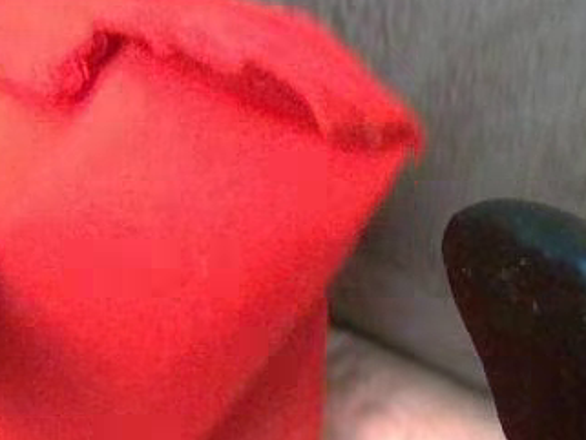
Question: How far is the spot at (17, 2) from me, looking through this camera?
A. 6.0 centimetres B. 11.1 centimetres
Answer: B

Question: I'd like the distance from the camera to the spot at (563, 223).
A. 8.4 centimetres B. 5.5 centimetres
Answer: A

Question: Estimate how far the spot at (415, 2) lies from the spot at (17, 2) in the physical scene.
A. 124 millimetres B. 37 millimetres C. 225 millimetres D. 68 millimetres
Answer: D

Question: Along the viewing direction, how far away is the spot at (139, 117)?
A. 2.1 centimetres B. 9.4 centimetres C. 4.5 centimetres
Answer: B

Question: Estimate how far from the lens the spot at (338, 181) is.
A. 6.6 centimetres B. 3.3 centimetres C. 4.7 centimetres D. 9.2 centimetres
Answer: D

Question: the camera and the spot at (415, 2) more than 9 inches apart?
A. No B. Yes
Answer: A

